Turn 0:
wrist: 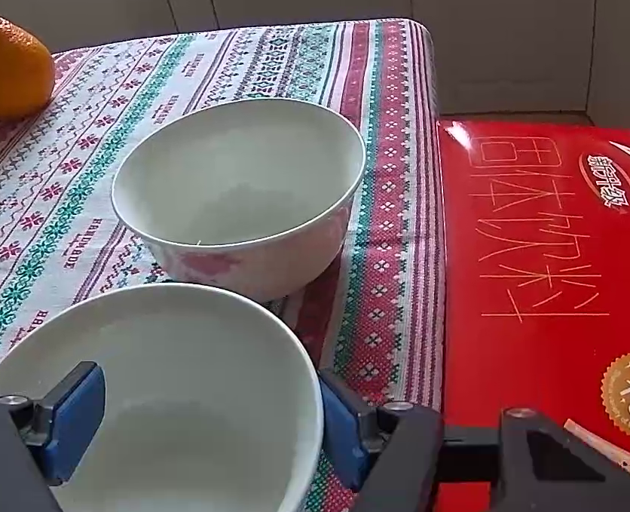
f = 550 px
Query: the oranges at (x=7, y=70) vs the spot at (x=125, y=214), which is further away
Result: oranges at (x=7, y=70)
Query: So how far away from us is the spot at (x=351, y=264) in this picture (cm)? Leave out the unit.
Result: 25.9
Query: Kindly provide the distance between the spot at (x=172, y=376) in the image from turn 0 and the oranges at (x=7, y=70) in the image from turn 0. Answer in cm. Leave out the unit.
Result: 34.4
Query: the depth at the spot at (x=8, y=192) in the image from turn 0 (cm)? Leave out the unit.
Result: 34.2
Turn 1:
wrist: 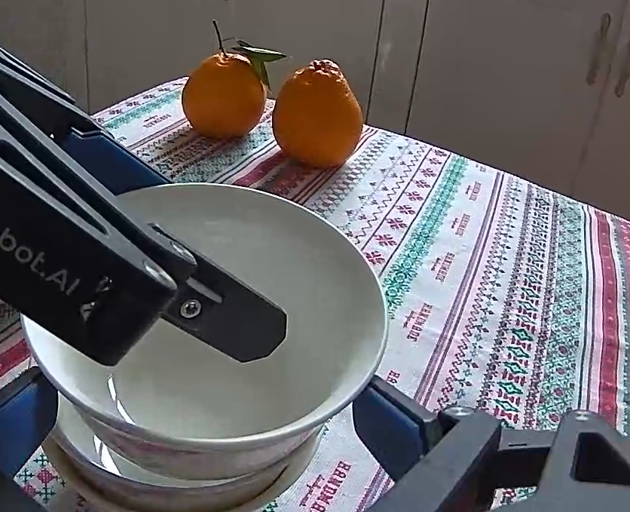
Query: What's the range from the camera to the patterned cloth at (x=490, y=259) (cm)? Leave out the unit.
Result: 42.3
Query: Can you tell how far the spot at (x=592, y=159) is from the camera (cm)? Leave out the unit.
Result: 103.0
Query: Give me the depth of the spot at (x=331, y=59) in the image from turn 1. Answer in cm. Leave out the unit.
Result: 112.1
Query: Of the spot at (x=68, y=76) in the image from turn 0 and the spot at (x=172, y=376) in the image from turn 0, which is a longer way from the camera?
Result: spot at (x=68, y=76) in the image from turn 0
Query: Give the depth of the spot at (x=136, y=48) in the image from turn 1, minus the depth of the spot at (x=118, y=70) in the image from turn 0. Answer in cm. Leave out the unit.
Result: 79.5
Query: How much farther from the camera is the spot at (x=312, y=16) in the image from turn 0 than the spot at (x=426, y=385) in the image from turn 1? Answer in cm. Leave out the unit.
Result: 70.8
